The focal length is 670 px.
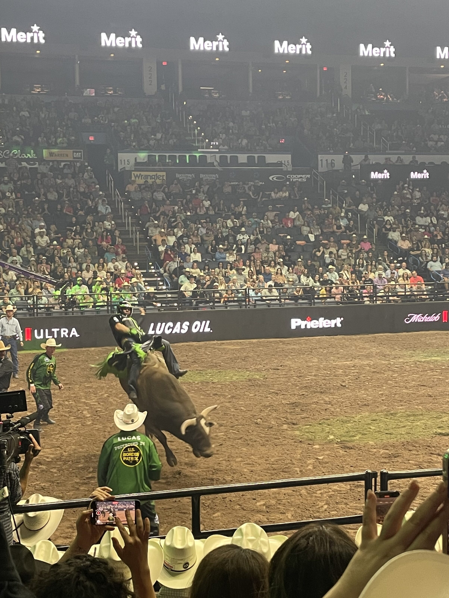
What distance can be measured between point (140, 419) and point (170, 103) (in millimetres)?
35751

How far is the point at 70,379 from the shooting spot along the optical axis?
14831 mm

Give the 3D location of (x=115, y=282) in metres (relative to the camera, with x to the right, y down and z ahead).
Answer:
(-3.56, -0.55, 21.92)

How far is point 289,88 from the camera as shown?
42.8 metres

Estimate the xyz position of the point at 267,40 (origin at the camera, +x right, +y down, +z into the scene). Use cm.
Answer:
(287, -1747, 4564)

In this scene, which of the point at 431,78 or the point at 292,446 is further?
the point at 431,78

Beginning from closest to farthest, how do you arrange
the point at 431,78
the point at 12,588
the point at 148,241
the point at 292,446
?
1. the point at 12,588
2. the point at 292,446
3. the point at 148,241
4. the point at 431,78

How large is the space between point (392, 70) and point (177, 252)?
26.2m

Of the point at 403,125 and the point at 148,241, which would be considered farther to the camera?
the point at 403,125

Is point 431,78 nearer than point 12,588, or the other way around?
point 12,588

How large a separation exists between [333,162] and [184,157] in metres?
8.43

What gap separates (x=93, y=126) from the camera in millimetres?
37088

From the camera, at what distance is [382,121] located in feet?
136

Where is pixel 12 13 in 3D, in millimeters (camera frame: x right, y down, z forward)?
(-13765, -18589, 43530)

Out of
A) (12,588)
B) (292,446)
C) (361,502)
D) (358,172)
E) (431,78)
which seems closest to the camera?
(12,588)

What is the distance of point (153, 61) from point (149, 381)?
116 ft

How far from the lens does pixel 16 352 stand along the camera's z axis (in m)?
14.3

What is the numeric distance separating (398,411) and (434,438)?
158cm

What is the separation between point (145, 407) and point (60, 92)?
111 feet

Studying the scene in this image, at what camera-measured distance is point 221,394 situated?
13.9 m

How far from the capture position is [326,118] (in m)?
40.9

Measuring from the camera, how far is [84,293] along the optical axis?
20.0 metres

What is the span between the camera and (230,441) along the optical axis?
36.0 ft
